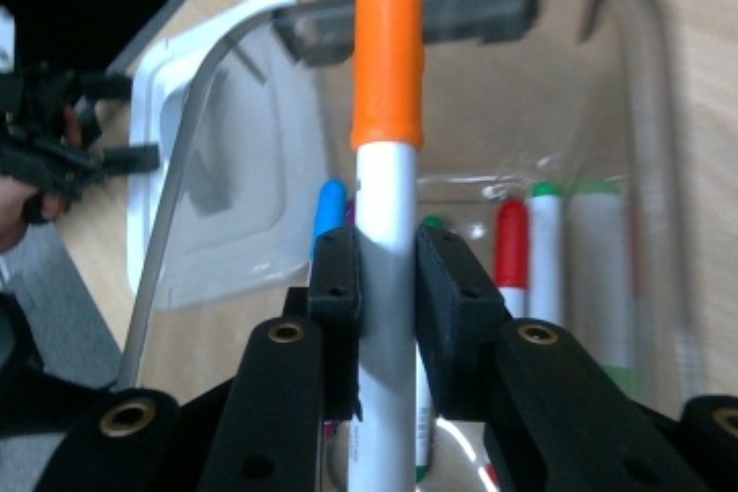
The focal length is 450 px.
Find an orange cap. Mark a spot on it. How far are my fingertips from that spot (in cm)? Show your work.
Where the fingertips would meet: at (376, 271), depth ~ 11.2 cm
Orange cap: at (388, 37), depth ~ 10.8 cm
Forward = object depth - fingertip depth = 10.8 - 11.2 = -0.4 cm
Right of the fingertips ~ 0.3 cm
Down from the fingertips ~ -5.7 cm
Distance = sqrt(forward**2 + right**2 + down**2) = sqrt((-0.4)**2 + 0.3**2 + (-5.7)**2) = 5.7 cm
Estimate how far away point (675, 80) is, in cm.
11.5
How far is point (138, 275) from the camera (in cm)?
32.7
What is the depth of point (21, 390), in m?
0.429
